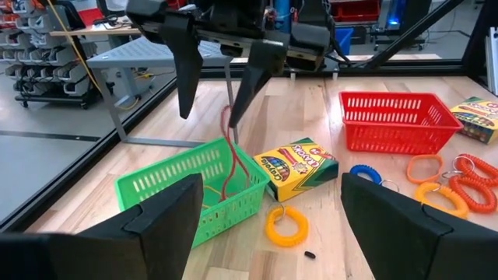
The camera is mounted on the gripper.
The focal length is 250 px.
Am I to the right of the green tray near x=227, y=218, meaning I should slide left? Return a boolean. true
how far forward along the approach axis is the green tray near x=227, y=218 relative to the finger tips 13.5 centimetres
